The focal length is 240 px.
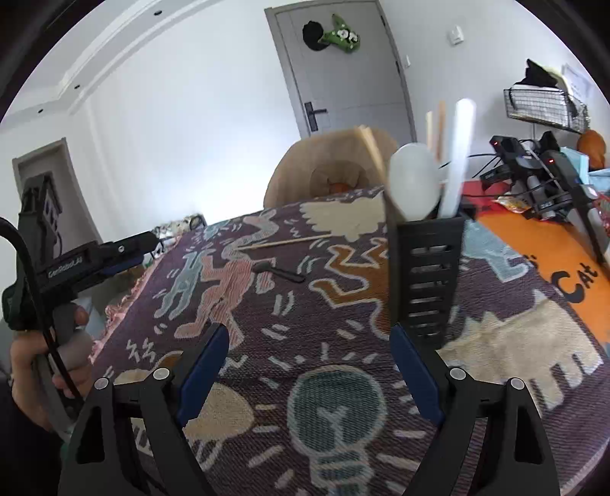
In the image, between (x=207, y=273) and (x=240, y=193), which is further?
(x=240, y=193)

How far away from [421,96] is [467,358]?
5.369 ft

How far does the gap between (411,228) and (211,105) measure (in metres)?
1.885

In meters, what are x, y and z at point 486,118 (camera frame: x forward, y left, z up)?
(0.629, -0.745, 0.605)

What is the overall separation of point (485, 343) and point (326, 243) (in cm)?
27.6

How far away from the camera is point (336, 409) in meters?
0.156

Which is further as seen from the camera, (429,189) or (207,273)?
(207,273)

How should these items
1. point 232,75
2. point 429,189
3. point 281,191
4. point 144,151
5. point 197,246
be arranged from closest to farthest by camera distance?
1. point 429,189
2. point 197,246
3. point 281,191
4. point 232,75
5. point 144,151

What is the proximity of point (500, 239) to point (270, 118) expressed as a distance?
166.8 centimetres

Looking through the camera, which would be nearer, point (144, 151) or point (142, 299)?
point (142, 299)

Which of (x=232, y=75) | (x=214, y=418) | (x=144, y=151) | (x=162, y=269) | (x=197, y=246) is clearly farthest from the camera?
(x=144, y=151)

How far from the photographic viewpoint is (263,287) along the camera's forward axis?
316mm

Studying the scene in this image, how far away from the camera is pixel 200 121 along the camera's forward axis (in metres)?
1.437

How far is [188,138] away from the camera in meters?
1.506

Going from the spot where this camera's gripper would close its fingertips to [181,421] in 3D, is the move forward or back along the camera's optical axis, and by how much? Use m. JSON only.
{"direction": "back", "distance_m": 0.075}

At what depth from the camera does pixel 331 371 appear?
7.18 inches

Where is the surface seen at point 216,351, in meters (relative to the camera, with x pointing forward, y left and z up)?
(0.095, 0.042, -0.040)

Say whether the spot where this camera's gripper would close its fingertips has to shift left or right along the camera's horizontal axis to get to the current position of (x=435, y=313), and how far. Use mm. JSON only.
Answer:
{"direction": "right", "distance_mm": 92}

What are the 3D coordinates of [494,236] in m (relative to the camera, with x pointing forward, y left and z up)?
(0.267, -0.275, 0.039)

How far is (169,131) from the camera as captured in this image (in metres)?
1.454

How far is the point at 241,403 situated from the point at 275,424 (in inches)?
1.56

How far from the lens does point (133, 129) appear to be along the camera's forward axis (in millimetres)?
1394

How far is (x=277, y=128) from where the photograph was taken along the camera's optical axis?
1503mm

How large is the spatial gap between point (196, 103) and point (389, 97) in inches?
57.42

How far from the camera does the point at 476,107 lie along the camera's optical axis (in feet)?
2.147

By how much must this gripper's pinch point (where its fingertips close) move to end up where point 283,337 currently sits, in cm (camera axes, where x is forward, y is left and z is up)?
(10.5, 2.7, -4.0)

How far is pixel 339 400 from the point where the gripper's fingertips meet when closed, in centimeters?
8.2
